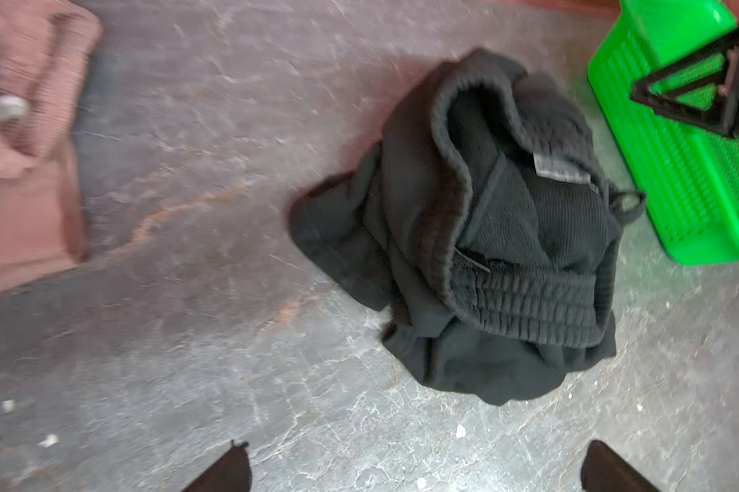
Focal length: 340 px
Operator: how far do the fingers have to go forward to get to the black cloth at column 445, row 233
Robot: 5.7 in
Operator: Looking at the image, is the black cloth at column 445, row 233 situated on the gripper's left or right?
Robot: right
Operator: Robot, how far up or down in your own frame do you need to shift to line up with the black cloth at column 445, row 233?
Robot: 0.4 in up
